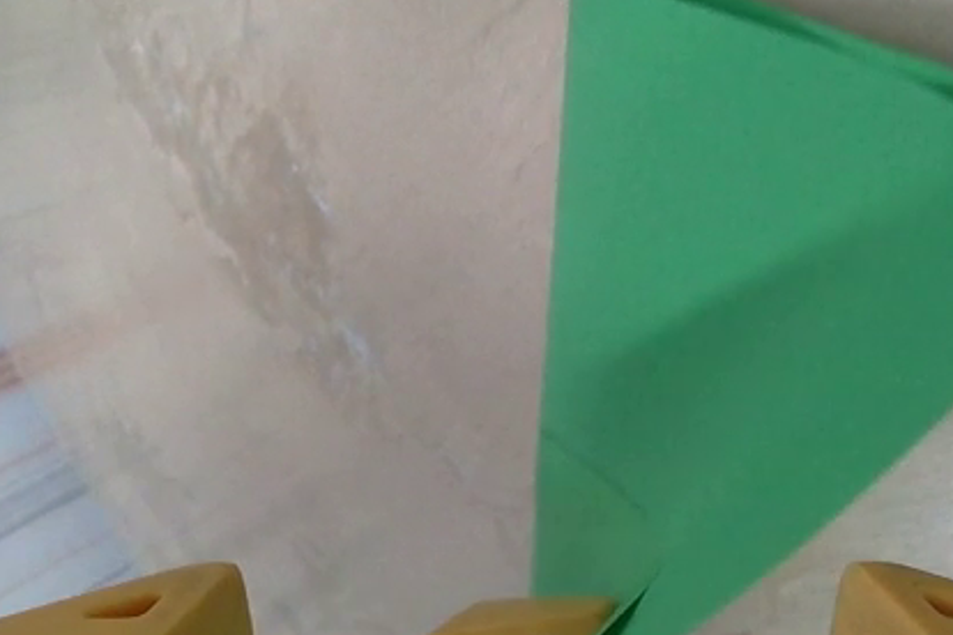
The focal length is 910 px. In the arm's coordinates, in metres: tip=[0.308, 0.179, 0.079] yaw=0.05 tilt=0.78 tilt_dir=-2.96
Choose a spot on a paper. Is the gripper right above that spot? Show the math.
Paper: pixel (772, 286)
Where the gripper would land: (859, 337)
Error right in the image ≈ -0.015 m
Error up in the image ≈ 0.003 m
Image right, in the arm's axes = (cos(yaw), sin(yaw)) = (cos(0.05), sin(0.05)) = (0.999, 0.050)
Image up, in the arm's axes = (-sin(yaw), cos(yaw)) = (-0.050, 0.999)
Move = error right × image right + error up × image up = -0.015 × (0.999, 0.050) + 0.003 × (-0.050, 0.999) = (-0.015, 0.002) m
Target = tip + move = (0.308, 0.179) + (-0.015, 0.002) = (0.293, 0.181) m
Distance to move = √((-0.015)² + 0.002²) = 0.015 m
Lined up (within 0.02 m)? 0.015 < 0.02, so yes
